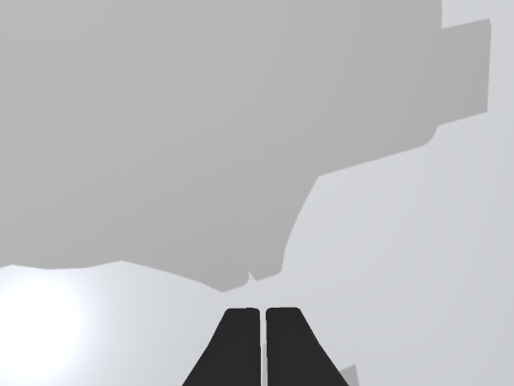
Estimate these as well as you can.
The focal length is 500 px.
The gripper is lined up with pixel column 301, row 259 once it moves 8 millimeters right and 4 millimeters up.
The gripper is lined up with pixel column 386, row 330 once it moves 29 millimeters right and 17 millimeters down.
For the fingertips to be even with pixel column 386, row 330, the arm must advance 21 millimeters.
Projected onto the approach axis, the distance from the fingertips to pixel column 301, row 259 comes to 16 millimeters.
